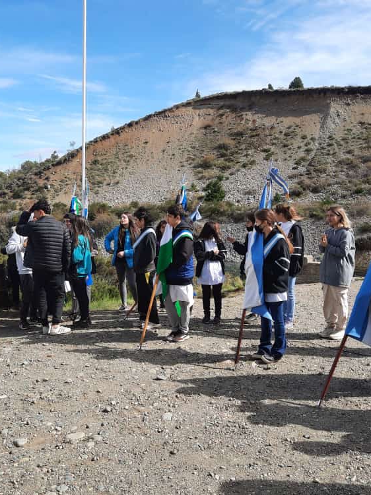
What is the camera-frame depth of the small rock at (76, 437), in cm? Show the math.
Edges: (65, 440), (85, 435)
Physical size parallel to the image plane ~ 17.2 cm
Apparent size = sqrt((85 - 65)**2 + (440 - 435)**2) = 21 px
Focal length ~ 480 px
Distance = focal length * physical size / apparent size = 480 * 17.2 / 21 = 393.1 cm
